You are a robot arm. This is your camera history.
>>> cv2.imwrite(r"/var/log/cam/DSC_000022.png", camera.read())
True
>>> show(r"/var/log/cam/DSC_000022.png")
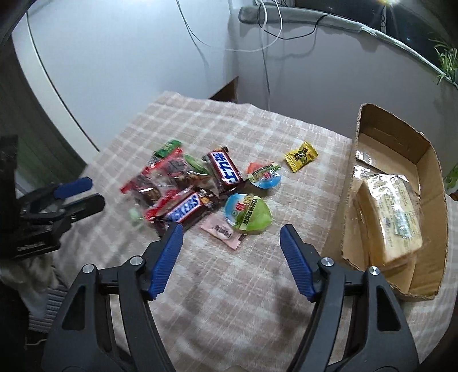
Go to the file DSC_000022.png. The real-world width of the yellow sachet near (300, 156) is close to 2.6 cm.
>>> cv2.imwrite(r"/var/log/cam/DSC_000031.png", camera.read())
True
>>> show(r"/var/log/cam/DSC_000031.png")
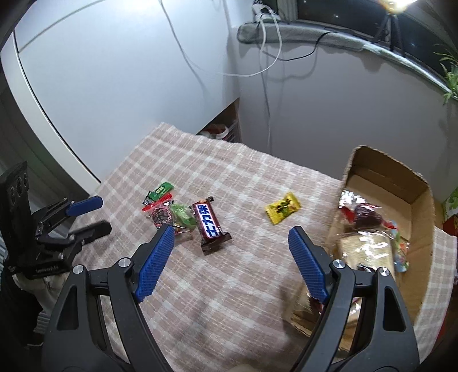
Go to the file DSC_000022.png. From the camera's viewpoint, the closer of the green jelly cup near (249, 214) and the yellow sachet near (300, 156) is the green jelly cup.
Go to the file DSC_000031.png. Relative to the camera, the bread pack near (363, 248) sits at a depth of 14.6 cm.
